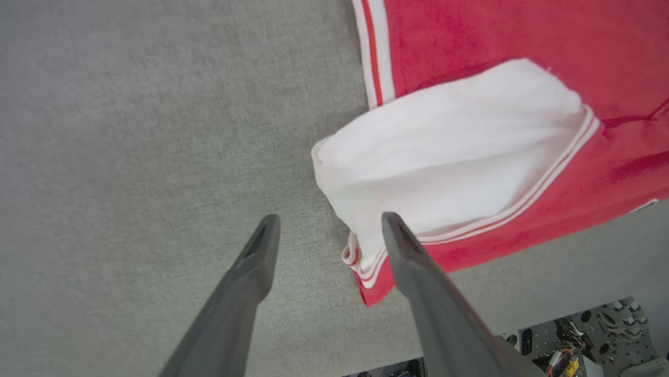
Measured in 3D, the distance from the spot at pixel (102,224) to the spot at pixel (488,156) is 223 mm.
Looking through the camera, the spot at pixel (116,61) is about 131 mm away.
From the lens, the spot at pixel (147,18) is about 129 mm away.
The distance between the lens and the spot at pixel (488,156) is 142 mm.
